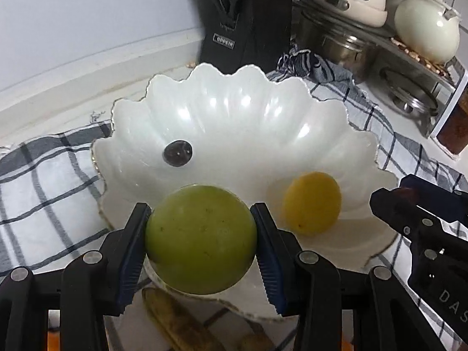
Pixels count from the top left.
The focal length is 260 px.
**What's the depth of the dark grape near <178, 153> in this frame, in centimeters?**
26.2 centimeters

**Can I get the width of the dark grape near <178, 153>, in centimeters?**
3.1 centimeters

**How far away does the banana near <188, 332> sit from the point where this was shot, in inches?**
5.7 inches

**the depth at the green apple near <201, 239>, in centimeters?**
8.5 centimeters

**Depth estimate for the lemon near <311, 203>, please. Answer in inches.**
7.7 inches

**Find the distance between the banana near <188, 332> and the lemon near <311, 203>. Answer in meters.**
0.139 meters

